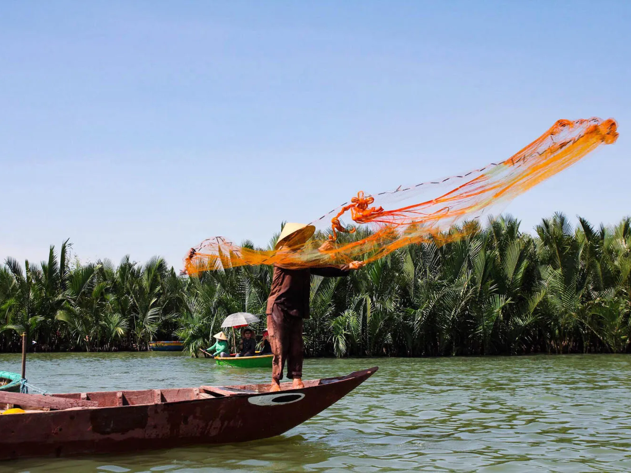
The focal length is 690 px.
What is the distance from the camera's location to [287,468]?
7.21m

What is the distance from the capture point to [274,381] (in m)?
8.51

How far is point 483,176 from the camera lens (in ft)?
25.2

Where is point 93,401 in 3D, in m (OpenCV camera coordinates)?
(-2.83, 2.10, 8.77)

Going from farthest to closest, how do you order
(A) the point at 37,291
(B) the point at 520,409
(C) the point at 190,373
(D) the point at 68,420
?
(A) the point at 37,291, (C) the point at 190,373, (B) the point at 520,409, (D) the point at 68,420

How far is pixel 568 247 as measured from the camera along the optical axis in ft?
75.3

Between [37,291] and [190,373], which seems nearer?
[190,373]

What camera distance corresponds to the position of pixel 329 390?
8.28 meters

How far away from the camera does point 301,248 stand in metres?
8.28

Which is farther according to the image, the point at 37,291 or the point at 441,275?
the point at 37,291

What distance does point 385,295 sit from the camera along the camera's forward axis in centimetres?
2307

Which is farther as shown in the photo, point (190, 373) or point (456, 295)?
point (456, 295)

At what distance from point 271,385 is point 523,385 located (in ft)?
22.6

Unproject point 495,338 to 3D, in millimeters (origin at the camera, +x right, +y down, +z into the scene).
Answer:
(6044, 3420, 23109)

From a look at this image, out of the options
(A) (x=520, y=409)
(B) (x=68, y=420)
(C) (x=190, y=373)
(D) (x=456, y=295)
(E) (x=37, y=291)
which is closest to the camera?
(B) (x=68, y=420)

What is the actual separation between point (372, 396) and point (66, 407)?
19.7ft

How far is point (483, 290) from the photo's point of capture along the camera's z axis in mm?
22450

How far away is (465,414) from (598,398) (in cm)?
288

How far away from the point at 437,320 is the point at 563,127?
16.0 meters

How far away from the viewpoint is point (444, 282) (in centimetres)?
2280

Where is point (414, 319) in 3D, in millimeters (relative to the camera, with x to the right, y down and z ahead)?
(3261, 2742, 22611)

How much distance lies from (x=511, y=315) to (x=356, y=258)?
15476 millimetres

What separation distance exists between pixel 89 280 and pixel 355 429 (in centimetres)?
2267
